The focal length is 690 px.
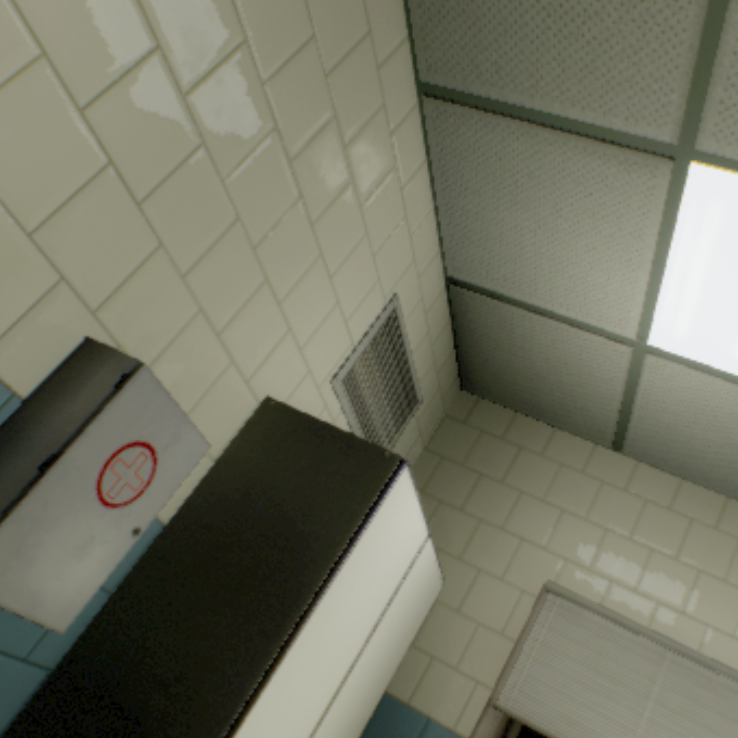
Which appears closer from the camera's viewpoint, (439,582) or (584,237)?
(584,237)

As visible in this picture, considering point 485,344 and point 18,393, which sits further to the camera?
point 485,344

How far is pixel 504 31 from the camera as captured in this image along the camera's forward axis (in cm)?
222

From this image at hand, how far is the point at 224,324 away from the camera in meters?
2.18

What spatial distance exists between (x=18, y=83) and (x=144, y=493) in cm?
94

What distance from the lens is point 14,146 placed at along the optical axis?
1489mm

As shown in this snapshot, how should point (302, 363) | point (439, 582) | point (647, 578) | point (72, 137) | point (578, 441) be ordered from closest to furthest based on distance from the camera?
point (72, 137) → point (302, 363) → point (439, 582) → point (647, 578) → point (578, 441)

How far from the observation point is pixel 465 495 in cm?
377

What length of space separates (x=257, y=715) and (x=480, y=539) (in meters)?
1.94

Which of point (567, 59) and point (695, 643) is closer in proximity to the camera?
point (567, 59)

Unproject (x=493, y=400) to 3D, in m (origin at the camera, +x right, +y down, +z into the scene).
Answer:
(0.76, 0.20, 4.04)

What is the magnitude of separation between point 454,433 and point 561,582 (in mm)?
1067

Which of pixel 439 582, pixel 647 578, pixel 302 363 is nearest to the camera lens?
pixel 302 363

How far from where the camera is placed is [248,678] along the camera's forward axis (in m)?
1.89

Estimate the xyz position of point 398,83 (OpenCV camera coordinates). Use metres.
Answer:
(0.12, -0.99, 2.52)

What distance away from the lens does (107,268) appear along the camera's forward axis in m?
1.76

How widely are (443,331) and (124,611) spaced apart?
2118 millimetres

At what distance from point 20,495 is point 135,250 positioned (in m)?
0.64

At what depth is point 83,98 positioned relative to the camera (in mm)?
1576

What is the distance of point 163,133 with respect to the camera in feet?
5.81

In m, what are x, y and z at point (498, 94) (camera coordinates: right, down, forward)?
(0.46, -0.93, 2.41)

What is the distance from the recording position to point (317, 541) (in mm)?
2086

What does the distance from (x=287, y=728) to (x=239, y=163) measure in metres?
1.67
